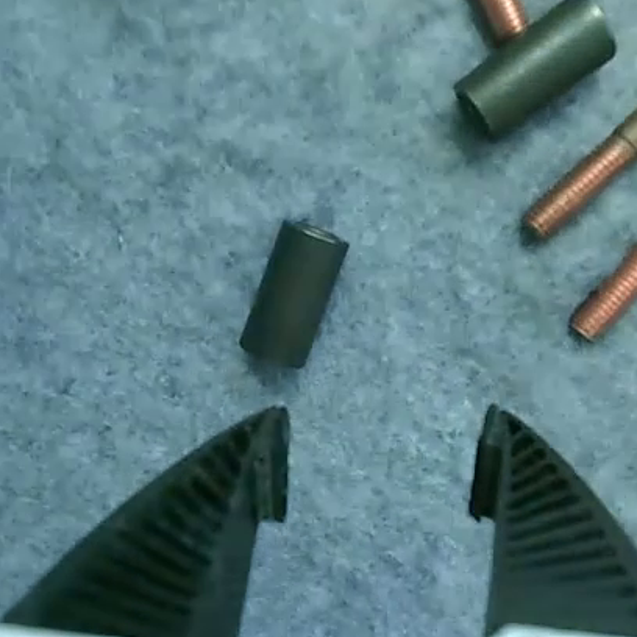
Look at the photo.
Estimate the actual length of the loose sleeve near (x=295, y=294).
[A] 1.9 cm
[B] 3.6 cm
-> [B] 3.6 cm
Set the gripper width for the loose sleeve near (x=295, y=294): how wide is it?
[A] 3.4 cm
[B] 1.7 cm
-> [B] 1.7 cm
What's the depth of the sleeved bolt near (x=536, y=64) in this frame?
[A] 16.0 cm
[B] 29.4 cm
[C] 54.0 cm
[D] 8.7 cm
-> [A] 16.0 cm
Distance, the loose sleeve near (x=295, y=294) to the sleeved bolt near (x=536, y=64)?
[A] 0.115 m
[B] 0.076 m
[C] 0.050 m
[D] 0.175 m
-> [B] 0.076 m
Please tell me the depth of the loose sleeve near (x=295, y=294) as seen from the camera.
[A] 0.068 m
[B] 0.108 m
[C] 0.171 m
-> [C] 0.171 m
